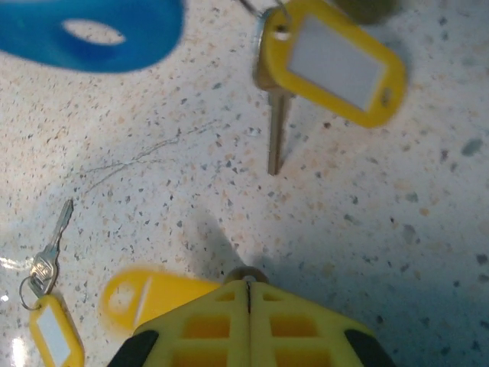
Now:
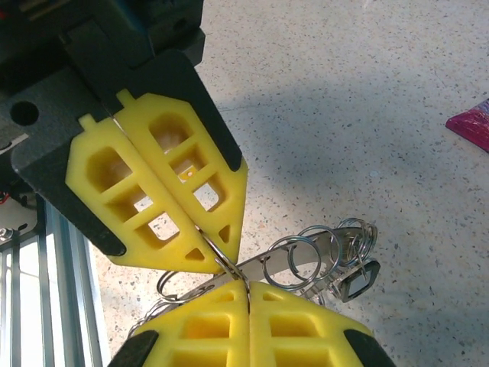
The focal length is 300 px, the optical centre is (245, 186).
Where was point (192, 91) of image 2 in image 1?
moved
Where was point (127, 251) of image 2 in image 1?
moved
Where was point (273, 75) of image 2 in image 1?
[198, 33]
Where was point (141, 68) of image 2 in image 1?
moved
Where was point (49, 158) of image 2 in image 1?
moved
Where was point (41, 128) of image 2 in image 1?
out of view
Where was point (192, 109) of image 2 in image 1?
moved
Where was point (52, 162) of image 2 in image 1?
moved
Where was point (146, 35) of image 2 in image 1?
moved
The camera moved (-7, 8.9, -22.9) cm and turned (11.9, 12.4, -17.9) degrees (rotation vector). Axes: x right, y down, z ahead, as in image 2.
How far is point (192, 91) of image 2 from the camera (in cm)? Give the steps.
Same point in image 1: it moved, so can't triangulate
Depth: about 8.5 cm
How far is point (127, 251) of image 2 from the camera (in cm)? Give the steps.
Same point in image 1: it moved, so can't triangulate
Depth: about 8.7 cm
